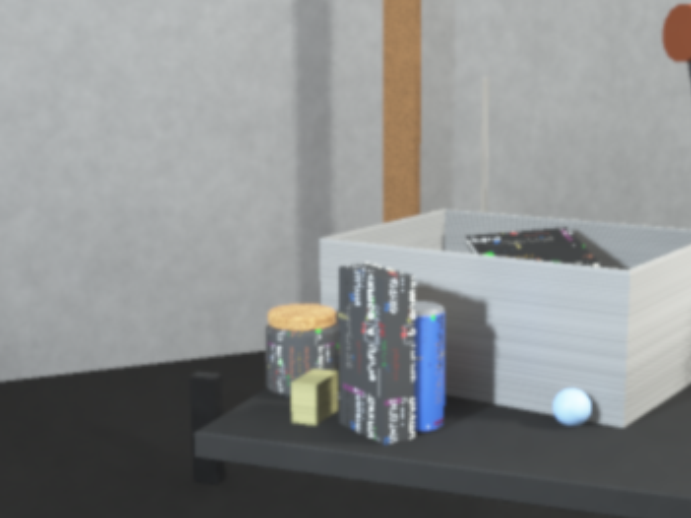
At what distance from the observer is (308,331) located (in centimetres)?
138.7

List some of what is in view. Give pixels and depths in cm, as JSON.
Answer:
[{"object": "ball", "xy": [571, 406], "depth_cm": 127.9}, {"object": "block", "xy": [314, 396], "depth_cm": 130.1}, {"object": "jar", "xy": [300, 343], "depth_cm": 138.4}, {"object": "box", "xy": [376, 351], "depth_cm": 123.3}]

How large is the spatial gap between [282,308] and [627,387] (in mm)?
411

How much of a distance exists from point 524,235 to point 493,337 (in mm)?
235

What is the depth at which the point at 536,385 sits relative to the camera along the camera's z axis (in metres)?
1.345

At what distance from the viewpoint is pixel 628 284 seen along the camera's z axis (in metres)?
1.264

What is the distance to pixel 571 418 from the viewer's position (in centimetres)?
128.2

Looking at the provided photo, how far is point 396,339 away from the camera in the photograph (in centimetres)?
122.7

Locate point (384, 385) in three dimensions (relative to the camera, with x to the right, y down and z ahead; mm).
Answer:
(40, 129, 1228)

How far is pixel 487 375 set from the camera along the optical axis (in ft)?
4.525

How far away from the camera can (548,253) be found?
1509mm

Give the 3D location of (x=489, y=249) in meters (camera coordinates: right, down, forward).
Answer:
(0.181, -0.012, 1.523)

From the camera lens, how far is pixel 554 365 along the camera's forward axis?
4.358 ft
